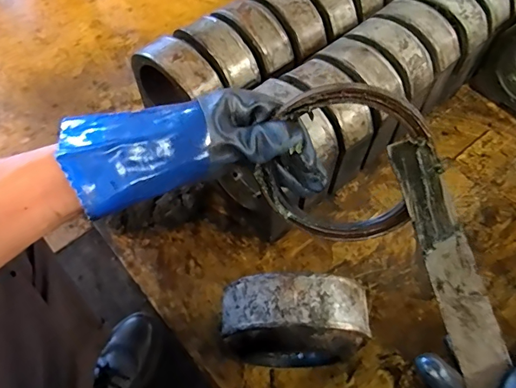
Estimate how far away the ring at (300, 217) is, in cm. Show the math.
Edge pixels: (254, 175), (434, 149)
Real size ~ 16.6 cm
Size in pixels = sqrt((434 - 254)**2 + (175 - 149)**2) = 182 px
Focal length ~ 420 px
Distance from the camera = focal length * real size / size in pixels = 420 * 16.6 / 182 = 38.3 cm
